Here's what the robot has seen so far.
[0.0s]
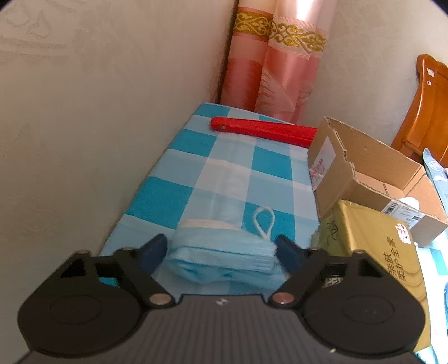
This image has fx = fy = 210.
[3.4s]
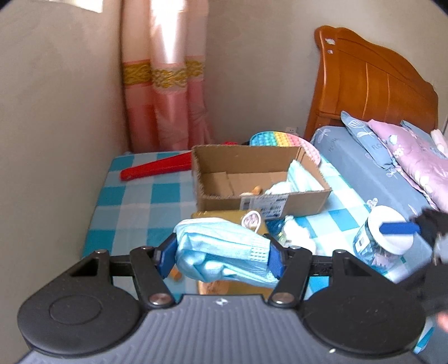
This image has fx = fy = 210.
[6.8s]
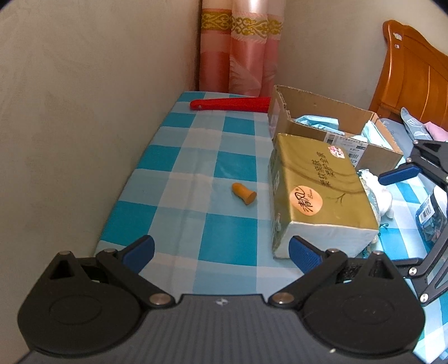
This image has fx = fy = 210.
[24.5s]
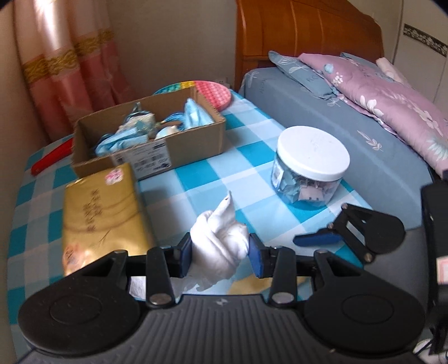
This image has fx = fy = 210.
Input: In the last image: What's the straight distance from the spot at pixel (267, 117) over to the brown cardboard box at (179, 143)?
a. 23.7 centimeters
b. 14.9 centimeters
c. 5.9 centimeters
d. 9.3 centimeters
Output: a
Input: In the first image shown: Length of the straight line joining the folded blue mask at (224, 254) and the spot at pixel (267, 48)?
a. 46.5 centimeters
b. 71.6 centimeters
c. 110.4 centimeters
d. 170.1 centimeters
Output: a
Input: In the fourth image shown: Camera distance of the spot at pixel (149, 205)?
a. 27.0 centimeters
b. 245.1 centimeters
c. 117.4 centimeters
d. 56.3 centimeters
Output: a
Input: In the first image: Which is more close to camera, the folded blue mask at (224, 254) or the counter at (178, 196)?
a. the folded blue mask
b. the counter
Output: a
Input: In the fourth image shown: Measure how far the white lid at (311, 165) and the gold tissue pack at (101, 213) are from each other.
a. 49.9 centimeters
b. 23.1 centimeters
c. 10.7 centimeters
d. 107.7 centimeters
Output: b
